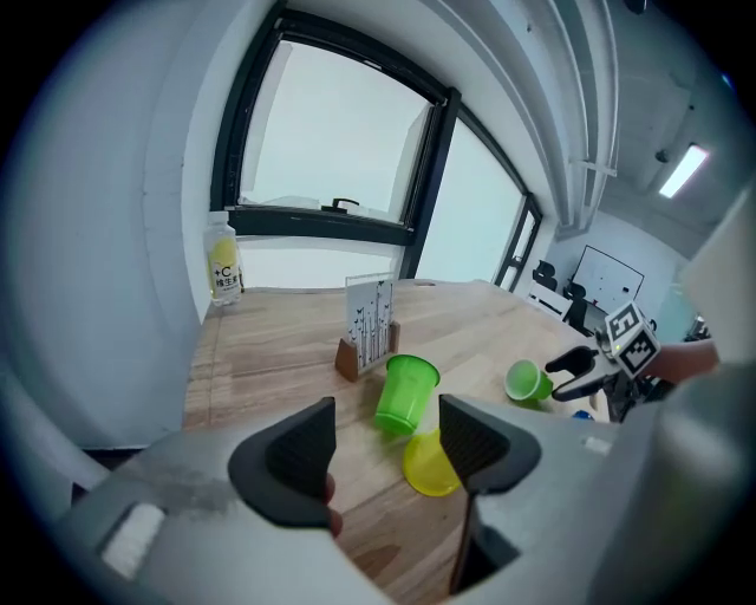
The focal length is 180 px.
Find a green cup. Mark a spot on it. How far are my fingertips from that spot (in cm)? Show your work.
Where the fingertips would meet: at (394, 388), depth ≈ 11.0 cm
Green cup: at (410, 377), depth ≈ 19.4 cm
Ahead = object depth - fingertip depth = 19.4 - 11.0 = 8.4 cm
Right of the fingertips ≈ 2.5 cm
Down from the fingertips ≈ 2.7 cm
Total distance = √(ahead² + right² + down²) = √(8.4² + 2.5² + 2.7²) = 9.2 cm
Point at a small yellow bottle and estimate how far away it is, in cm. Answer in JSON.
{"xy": [221, 248], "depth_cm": 26.3}
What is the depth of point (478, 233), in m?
1.335
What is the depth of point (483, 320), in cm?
51.4
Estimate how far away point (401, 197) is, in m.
0.859
